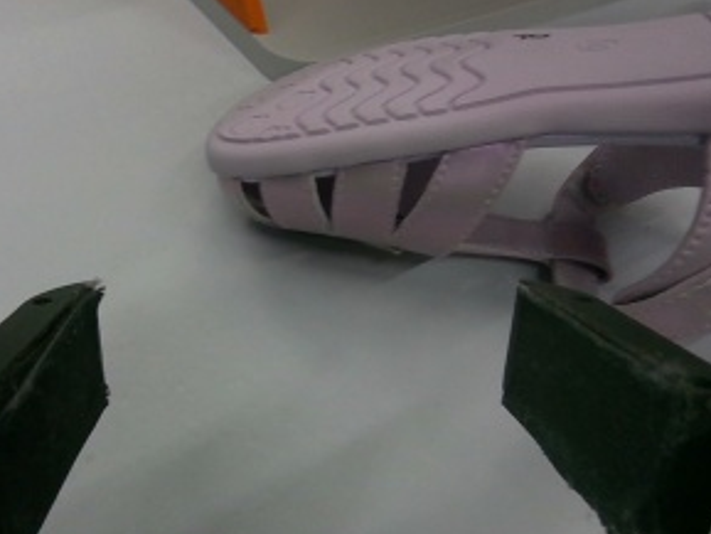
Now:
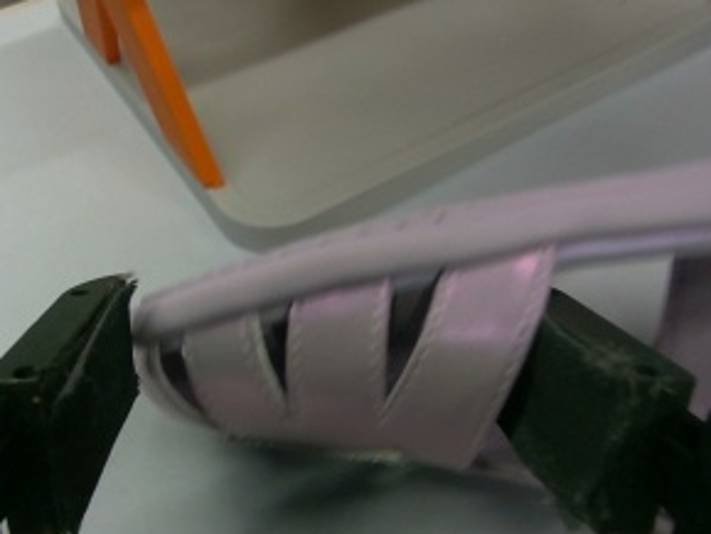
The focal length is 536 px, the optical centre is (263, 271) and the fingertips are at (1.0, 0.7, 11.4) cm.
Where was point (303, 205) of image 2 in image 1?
[334, 51]
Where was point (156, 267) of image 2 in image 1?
[200, 97]
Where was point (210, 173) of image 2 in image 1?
[258, 21]
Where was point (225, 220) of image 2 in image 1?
[268, 58]
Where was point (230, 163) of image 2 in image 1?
[274, 16]
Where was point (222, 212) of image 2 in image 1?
[268, 51]
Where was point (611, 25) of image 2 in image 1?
out of view
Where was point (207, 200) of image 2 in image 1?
[251, 44]
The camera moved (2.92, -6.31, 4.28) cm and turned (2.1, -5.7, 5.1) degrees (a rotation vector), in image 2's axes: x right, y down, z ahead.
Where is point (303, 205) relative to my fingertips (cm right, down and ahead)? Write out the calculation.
Same point in image 1: (334, 51)
Lens distortion: small
Without the rotation = (334, 51) rotated by (-2.1, 5.7, -5.1) degrees = (368, 62)
Disparity in y = 62 - 205 = -143 px
Pixels from centre = 62 - 271 = -209 px
Depth = (focal length * move down - pixels from centre * move ahead) / disparity = (536 * (-6.31) - (-209) * 4.28) / (-143) = (-3382.16 - (-894.52)) / (-143) = -2487.64 / (-143) = 17.4 cm
Right of the camera = (x - centre x) * depth / focal length = (303 - 263) * 17.4 / 536 = 1.3 cm
Down from the camera = (y - centre y) * depth / focal length = (205 - 271) * 17.4 / 536 = -2.1 cm
From the fingertips = (right, down, depth) - fingertips = (1.3, -2.1, 17.4) - (1.0, 0.7, 11.4) = (0.3, -2.8, 6.0) cm
Between the fingers? no
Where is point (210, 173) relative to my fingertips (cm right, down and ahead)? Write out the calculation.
Same point in image 1: (258, 21)
Lens distortion: small
Without the rotation = (258, 21) rotated by (-2.1, 5.7, -5.1) degrees = (290, 43)
Disparity in y = 43 - 173 = -130 px
Pixels from centre = 43 - 271 = -228 px
Depth = (focal length * move down - pixels from centre * move ahead) / disparity = (536 * (-6.31) - (-228) * 4.28) / (-130) = (-3382.16 - (-975.84)) / (-130) = -2406.32 / (-130) = 18.5 cm
Right of the camera = (x - centre x) * depth / focal length = (210 - 263) * 18.5 / 536 = -1.8 cm
Down from the camera = (y - centre y) * depth / focal length = (173 - 271) * 18.5 / 536 = -3.4 cm
From the fingertips = (right, down, depth) - fingertips = (-1.8, -3.4, 18.5) - (1.0, 0.7, 11.4) = (-2.8, -4.1, 7.1) cm
Between the fingers? no
